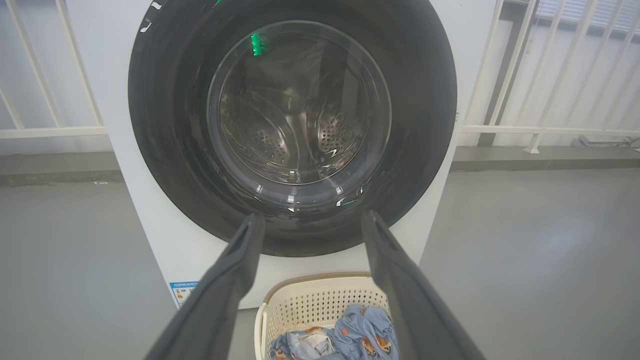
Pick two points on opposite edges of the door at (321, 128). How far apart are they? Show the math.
Actual span: about 45.5 cm
Endpoints: (133, 128), (452, 128)
Span in the image = 452 - 133 = 319 px
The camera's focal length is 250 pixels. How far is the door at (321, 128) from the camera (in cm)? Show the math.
Depth = focal length * actual span / span in the image = 250 * 45.5 / 319 = 35.7 cm
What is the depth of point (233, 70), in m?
0.356
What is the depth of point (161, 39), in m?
0.288
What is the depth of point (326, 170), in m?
0.476
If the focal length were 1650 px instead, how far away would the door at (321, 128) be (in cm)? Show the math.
Depth = focal length * actual span / span in the image = 1650 * 45.5 / 319 = 235.3 cm
